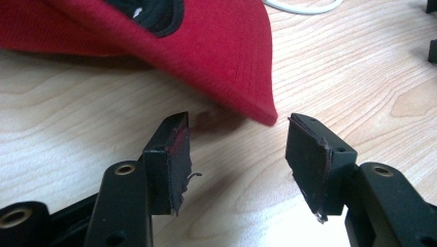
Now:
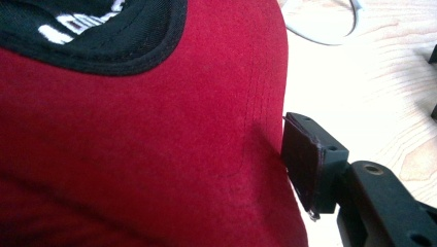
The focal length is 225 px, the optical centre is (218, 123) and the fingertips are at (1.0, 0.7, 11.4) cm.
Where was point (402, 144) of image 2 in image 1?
[394, 87]
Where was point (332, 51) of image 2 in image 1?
[317, 19]
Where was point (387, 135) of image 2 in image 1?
[377, 81]
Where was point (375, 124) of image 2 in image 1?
[364, 72]
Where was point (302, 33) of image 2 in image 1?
[286, 8]
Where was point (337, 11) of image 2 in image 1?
out of view
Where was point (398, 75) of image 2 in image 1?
[390, 29]
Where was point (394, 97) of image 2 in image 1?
[385, 48]
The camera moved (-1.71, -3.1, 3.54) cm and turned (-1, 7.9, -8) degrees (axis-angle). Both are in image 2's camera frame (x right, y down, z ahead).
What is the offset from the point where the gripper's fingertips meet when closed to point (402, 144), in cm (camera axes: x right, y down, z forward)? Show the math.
In image 1: (394, 87)
Lens distortion: small
Corrected for the turn = (394, 87) rotated by (1, -7.9, 8) degrees = (352, 107)
Disparity in x = 352 - 402 = -50 px
Pixels from centre = 352 - 218 = 134 px
Depth = (focal length × move right - pixels from centre × move ahead) / disparity = (225 × (-1.71) - 134 × 3.54) / (-50) = (-384.75 - 474.36) / (-50) = -859.11 / (-50) = 17.2 cm
Right of the camera ≈ 14.3 cm
Down from the camera ≈ 1.6 cm
From the fingertips = (right, down, depth) - fingertips = (14.3, 1.6, 17.2) - (1.0, 0.7, 11.4) = (13.3, 0.9, 5.8) cm
Would closing now pinch that exact spot? no
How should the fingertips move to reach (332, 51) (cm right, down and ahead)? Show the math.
In image 1: (317, 19)
Lens distortion: small
Corrected for the turn = (317, 19) rotated by (1, -7.9, 8) degrees = (295, 32)
Disparity in x = 295 - 332 = -37 px
Pixels from centre = 295 - 218 = 77 px
Depth = (focal length × move right - pixels from centre × move ahead) / disparity = (225 × (-1.71) - 77 × 3.54) / (-37) = (-384.75 - 272.58) / (-37) = -657.33 / (-37) = 17.8 cm
Right of the camera = (x - centre x) × depth / focal length = (332 - 218) × 17.8 / 225 = 9.0 cm
Down from the camera = (y - centre y) × depth / focal length = (51 - 123) × 17.8 / 225 = -5.7 cm
From the fingertips = (right, down, depth) - fingertips = (9.0, -5.7, 17.8) - (1.0, 0.7, 11.4) = (8.0, -6.4, 6.4) cm
Would closing now pinch that exact spot? no
